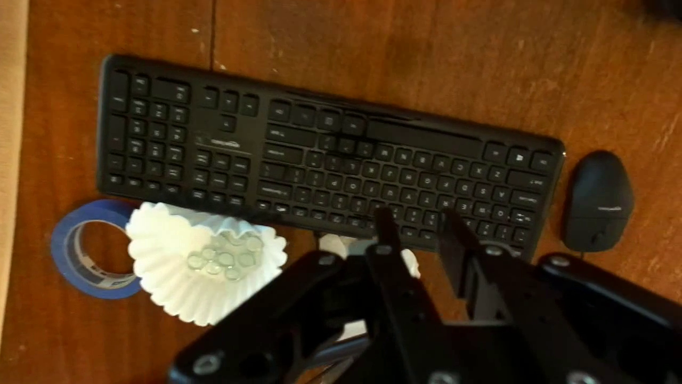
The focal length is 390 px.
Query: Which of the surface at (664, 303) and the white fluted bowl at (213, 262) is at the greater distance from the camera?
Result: white fluted bowl at (213, 262)
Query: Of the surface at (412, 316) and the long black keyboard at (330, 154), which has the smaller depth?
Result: surface at (412, 316)
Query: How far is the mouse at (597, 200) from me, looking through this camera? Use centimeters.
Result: 38.2
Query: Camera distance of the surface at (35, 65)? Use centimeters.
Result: 37.6
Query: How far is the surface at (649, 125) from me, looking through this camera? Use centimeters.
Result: 38.4
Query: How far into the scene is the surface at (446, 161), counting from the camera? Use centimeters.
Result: 38.1
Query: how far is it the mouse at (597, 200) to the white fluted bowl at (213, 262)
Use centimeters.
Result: 40.2
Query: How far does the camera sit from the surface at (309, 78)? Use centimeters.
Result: 37.6
